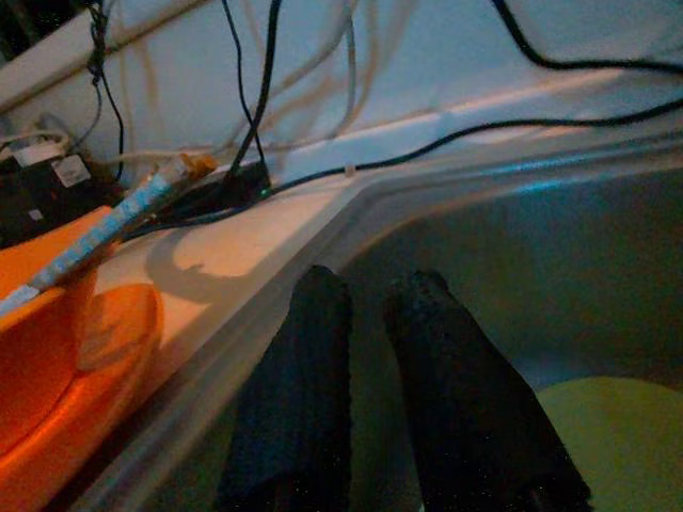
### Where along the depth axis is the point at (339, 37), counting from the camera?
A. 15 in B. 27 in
A

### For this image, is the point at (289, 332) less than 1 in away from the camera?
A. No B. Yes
A

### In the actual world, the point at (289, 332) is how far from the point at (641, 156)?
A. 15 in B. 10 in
B

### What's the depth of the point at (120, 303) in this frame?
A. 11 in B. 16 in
A

